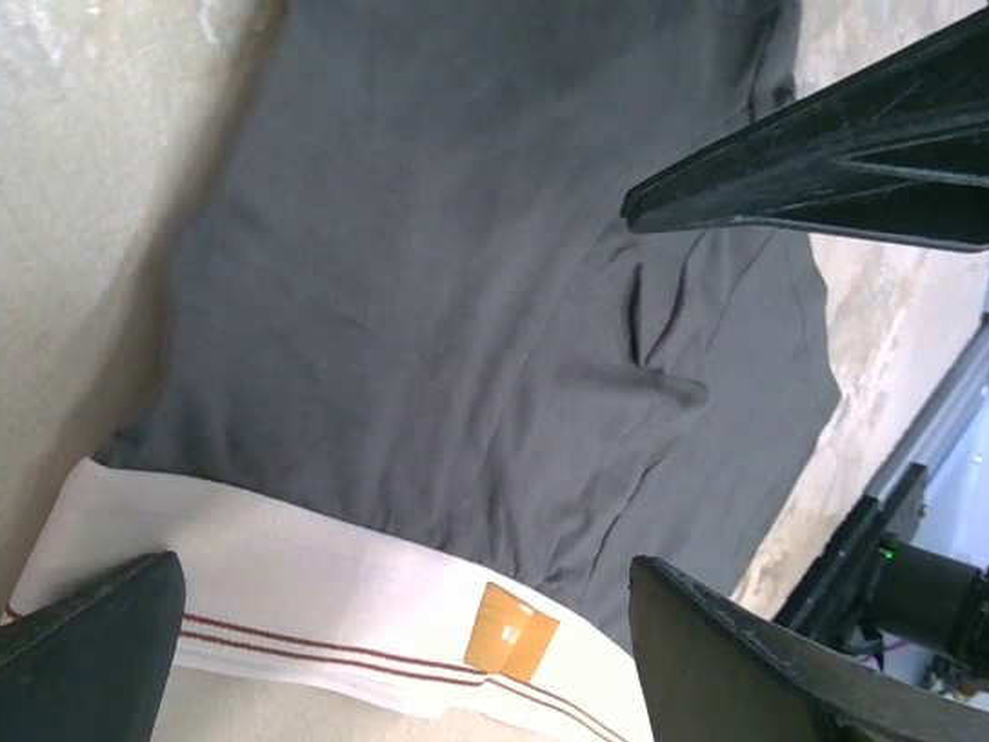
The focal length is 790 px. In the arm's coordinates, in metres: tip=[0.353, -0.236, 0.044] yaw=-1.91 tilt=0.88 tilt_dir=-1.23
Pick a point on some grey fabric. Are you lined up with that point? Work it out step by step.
Grey fabric: pixel (506, 381)
Going straight down, the gripper lands at: (307, 519)
Gap right in the picture ≈ 0.070 m
Gap up in the picture ≈ 0.018 m
Picture right, in the arm's axes = (cos(yaw), sin(yaw)) = (cos(-1.91), sin(-1.91)) = (-0.333, -0.943)
Picture up, in the arm's axes = (-sin(yaw), cos(yaw)) = (0.943, -0.333)
Move = gap right × picture right + gap up × picture up = 0.070 × (-0.333, -0.943) + 0.018 × (0.943, -0.333) = (-0.006, -0.072) m
Target = tip + move = (0.353, -0.236) + (-0.006, -0.072) = (0.347, -0.308) m
Distance to move = √((-0.006)² + (-0.072)²) = 0.072 m
Lined up (within 0.02 m)? 0.072 ≥ 0.02, so no
